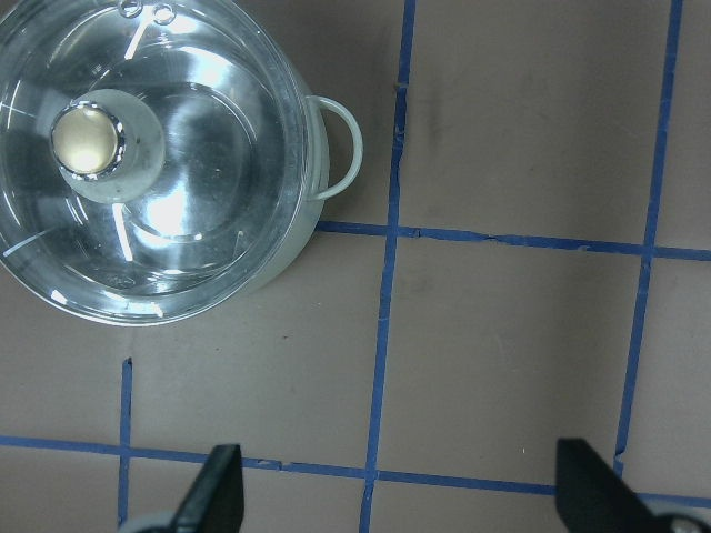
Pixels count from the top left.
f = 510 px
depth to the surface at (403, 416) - 49.4 cm
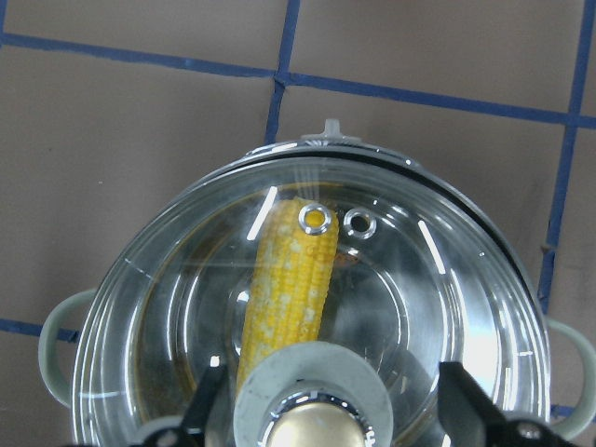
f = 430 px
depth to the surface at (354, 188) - 23.8 cm
